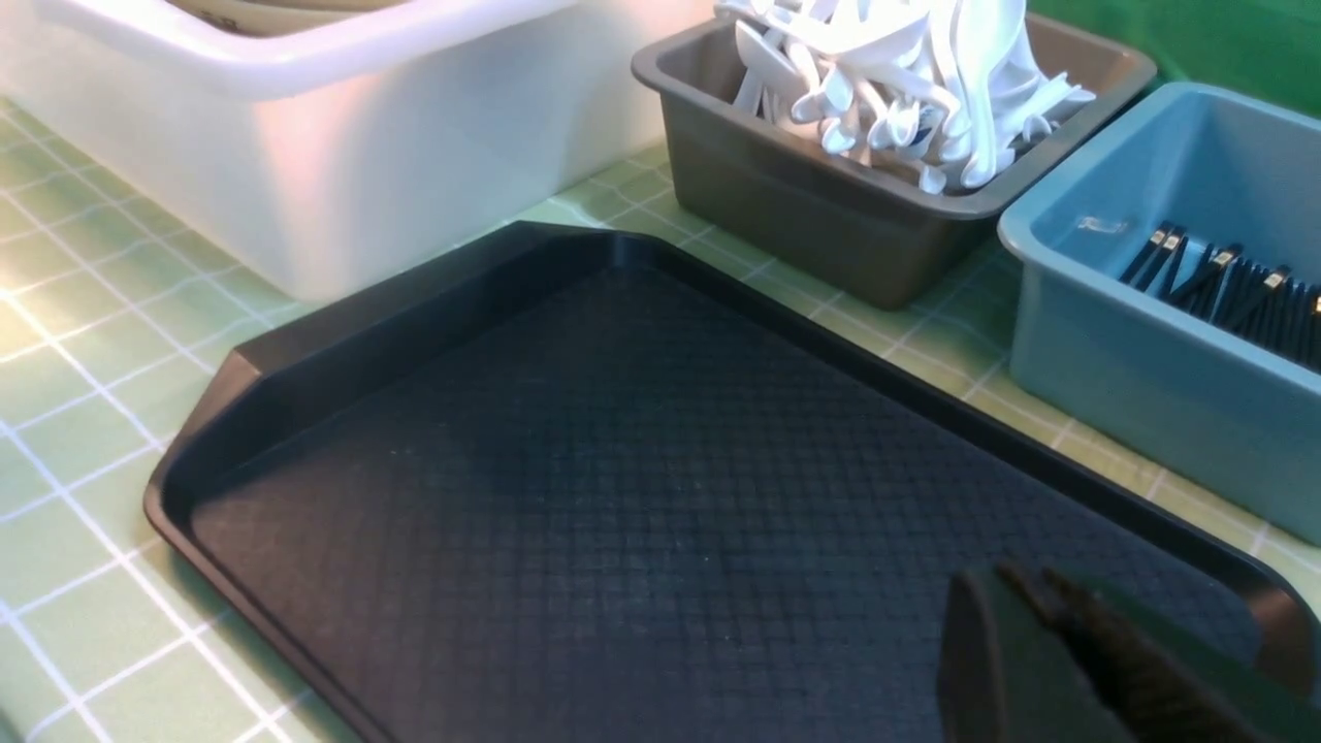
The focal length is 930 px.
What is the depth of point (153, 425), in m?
0.41
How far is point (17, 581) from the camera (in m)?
0.35
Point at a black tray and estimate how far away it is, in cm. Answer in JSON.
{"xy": [618, 486], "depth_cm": 40.8}
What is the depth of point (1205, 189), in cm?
59.1
